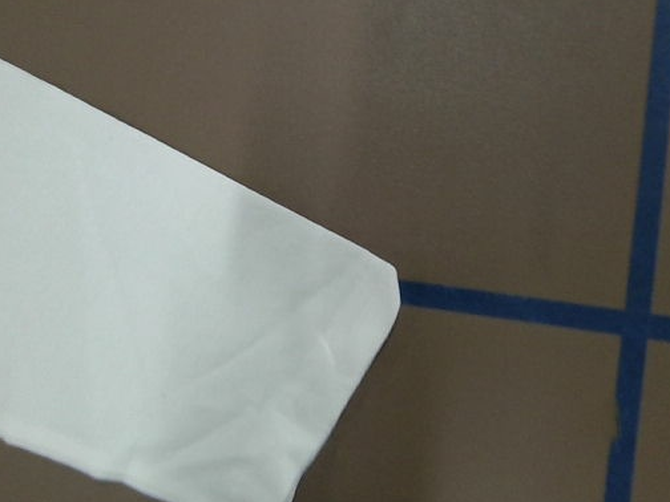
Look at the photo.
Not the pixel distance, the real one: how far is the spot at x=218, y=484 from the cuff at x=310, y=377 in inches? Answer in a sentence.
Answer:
Taking depth into account, the spot at x=218, y=484 and the cuff at x=310, y=377 are 2.3 inches apart.
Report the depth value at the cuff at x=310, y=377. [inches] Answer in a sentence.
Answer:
From the viewpoint of this photo, the cuff at x=310, y=377 is 10.0 inches away.
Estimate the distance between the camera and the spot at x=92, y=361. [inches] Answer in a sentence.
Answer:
The z-distance from the camera to the spot at x=92, y=361 is 10.5 inches.
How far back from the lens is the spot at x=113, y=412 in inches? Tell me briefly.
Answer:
The scene depth at the spot at x=113, y=412 is 10.4 inches.
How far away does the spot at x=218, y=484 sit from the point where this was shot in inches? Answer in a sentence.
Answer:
From where the picture was taken, the spot at x=218, y=484 is about 10.1 inches away.
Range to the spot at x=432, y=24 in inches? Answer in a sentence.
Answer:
The camera sees the spot at x=432, y=24 at a depth of 10.0 inches.
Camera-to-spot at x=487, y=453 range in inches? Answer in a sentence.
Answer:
The estimated depth of the spot at x=487, y=453 from the camera is 9.7 inches.
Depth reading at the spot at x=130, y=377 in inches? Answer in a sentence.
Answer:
The spot at x=130, y=377 has a depth from the camera of 10.4 inches.
